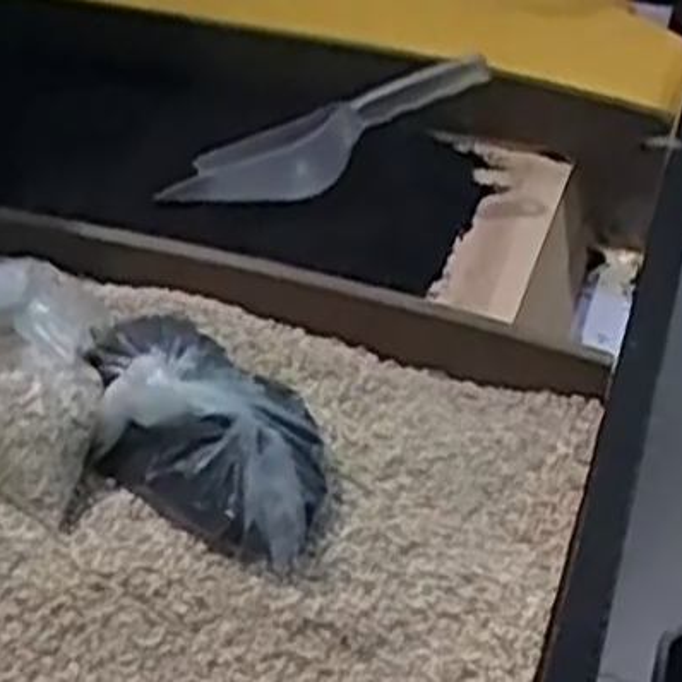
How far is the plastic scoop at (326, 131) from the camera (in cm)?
105.6
